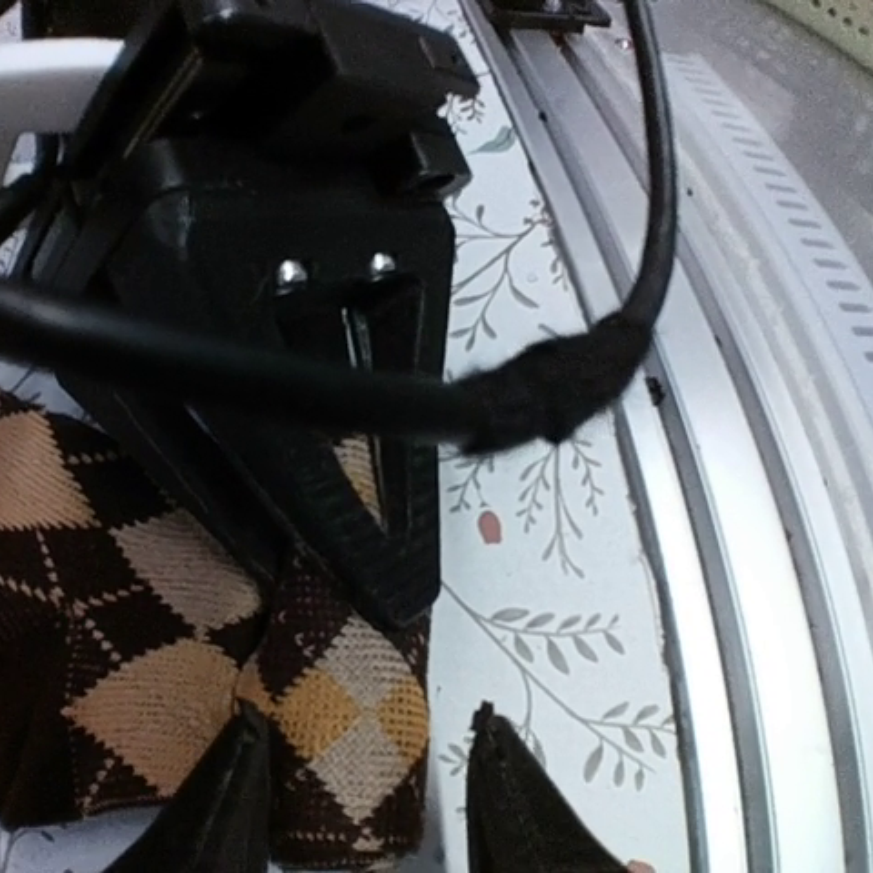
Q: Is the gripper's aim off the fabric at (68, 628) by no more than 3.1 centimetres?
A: no
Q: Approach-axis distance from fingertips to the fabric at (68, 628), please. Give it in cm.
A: 2.2 centimetres
